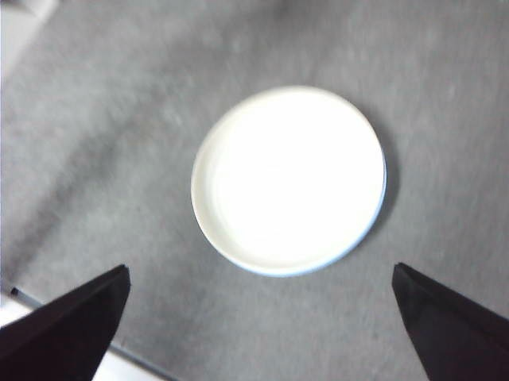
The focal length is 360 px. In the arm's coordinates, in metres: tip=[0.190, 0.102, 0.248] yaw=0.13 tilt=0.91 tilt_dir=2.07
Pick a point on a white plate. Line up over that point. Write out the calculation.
White plate: at (289, 178)
Where the gripper would land: (372, 332)
Gap right in the image ≈ -0.065 m
Gap up in the image ≈ 0.156 m
Image right, in the arm's axes = (cos(yaw), sin(yaw)) = (cos(0.13), sin(0.13)) = (0.992, 0.130)
Image up, in the arm's axes = (-sin(yaw), cos(yaw)) = (-0.130, 0.992)
Move = gap right × image right + gap up × image up = -0.065 × (0.992, 0.130) + 0.156 × (-0.130, 0.992) = (-0.085, 0.146) m
Target = tip + move = (0.190, 0.102) + (-0.085, 0.146) = (0.105, 0.248) m
Length of the move = √((-0.085)² + 0.146²) = 0.169 m
Already lined up (within 0.02 m)? 0.169 ≥ 0.02, so no
